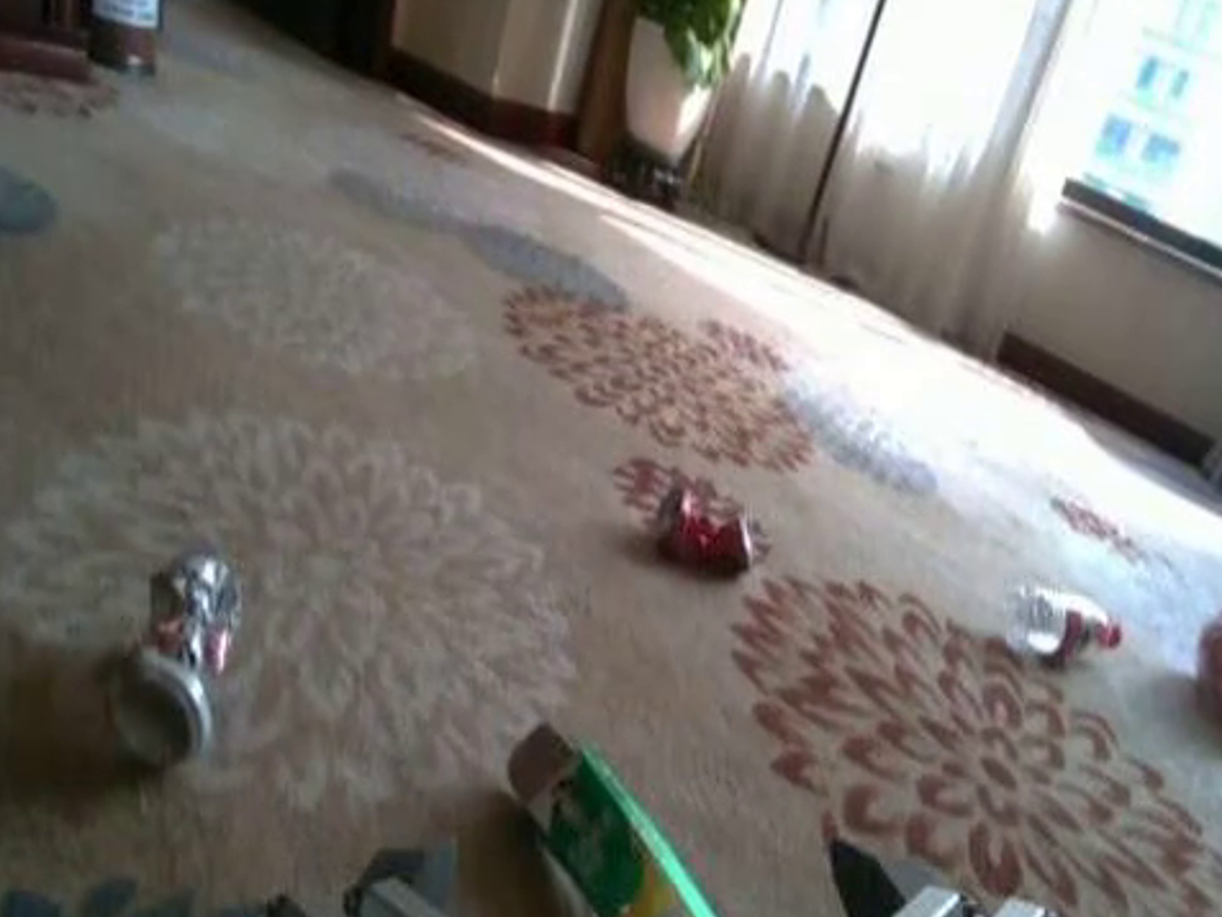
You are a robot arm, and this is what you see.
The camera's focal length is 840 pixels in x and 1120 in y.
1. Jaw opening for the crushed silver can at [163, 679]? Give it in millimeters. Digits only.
53
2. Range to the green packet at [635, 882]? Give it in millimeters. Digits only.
498
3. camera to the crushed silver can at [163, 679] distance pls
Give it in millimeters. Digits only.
461
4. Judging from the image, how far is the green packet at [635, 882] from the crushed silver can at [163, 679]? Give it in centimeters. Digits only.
28.2
